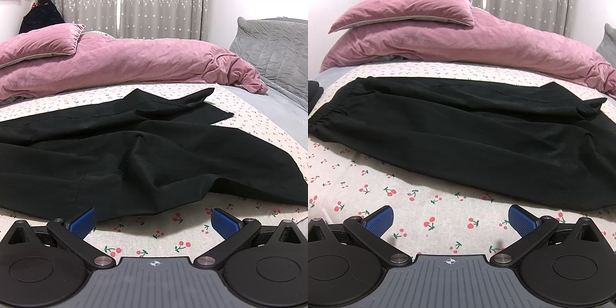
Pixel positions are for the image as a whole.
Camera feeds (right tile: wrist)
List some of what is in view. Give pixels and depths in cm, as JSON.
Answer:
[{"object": "bed", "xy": [333, 189], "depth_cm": 18.6}, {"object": "black pants", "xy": [463, 142], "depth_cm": 24.7}]

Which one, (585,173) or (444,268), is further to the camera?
(585,173)

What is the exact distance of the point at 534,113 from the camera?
0.336 m

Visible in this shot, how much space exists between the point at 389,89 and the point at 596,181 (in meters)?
0.467

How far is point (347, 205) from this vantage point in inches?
6.84

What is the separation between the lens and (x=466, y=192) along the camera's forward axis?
0.208m

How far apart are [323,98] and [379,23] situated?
1.436 ft

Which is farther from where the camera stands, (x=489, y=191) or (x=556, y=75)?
(x=556, y=75)

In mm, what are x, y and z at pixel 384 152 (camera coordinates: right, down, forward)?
(-107, -3, 229)

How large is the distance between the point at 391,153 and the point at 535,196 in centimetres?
19.5

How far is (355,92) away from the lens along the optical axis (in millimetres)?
374

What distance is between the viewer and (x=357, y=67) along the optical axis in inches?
22.72

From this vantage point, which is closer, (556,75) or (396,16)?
(396,16)

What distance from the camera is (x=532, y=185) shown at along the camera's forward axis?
211 mm

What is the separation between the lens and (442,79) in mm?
453

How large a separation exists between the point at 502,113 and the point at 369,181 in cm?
27.0

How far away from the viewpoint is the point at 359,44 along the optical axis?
1.823 feet

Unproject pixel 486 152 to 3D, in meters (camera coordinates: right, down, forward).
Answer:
(0.032, -0.002, 0.238)
